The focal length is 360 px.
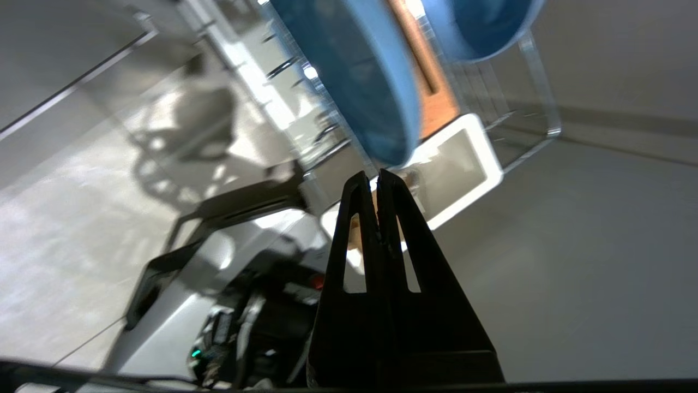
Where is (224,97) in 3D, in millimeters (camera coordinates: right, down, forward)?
(-276, -229, 781)

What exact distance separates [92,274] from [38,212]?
0.181 metres

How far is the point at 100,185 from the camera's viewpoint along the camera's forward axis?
30.90 inches

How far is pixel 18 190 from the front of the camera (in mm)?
752

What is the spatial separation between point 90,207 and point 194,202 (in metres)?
0.222

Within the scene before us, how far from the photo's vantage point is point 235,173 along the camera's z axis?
838 millimetres

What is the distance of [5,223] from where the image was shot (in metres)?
0.768

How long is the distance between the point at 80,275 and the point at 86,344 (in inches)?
7.79

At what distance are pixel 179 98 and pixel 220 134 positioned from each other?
0.111 metres

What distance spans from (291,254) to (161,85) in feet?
1.501

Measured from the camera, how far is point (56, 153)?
74.5 cm

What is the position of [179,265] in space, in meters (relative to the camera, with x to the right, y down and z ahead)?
(-0.318, 0.120, 0.659)

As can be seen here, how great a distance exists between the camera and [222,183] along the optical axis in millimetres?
839

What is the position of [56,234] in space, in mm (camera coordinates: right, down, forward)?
(-668, 76, 797)

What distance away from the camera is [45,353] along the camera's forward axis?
882 mm

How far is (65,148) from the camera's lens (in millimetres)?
746

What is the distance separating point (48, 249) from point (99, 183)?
203 millimetres

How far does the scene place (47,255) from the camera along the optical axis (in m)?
0.807
